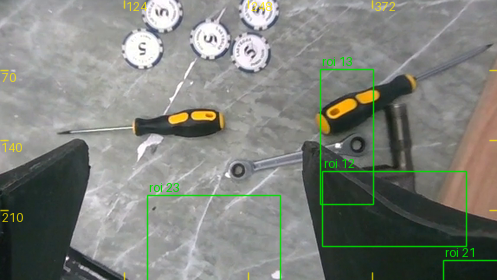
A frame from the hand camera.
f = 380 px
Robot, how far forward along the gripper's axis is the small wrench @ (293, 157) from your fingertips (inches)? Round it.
4 inches

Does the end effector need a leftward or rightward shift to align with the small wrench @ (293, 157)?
Right

